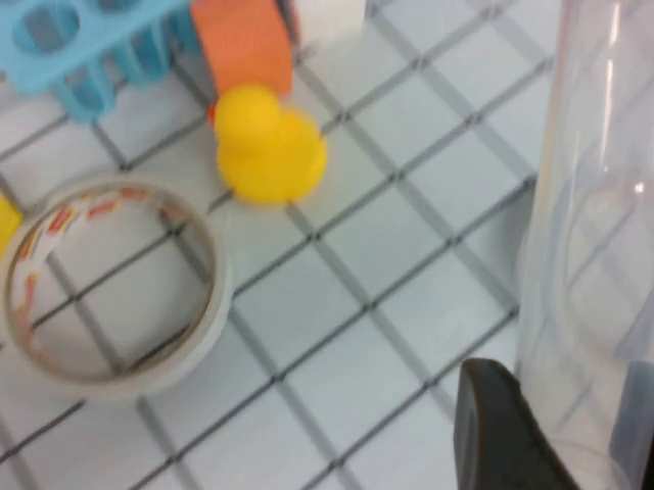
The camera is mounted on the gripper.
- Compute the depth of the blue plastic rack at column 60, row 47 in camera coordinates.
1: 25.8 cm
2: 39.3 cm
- 1
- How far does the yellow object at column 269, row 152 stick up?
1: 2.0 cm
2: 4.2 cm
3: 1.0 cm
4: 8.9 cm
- 2
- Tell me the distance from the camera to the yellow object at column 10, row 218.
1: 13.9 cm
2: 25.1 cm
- 2
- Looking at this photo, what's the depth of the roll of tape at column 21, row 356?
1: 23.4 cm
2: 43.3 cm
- 1
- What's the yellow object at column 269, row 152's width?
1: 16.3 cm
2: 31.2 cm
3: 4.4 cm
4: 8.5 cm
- 3
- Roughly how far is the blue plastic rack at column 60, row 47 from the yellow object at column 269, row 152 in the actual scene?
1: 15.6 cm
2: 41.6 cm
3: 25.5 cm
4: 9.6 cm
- 4
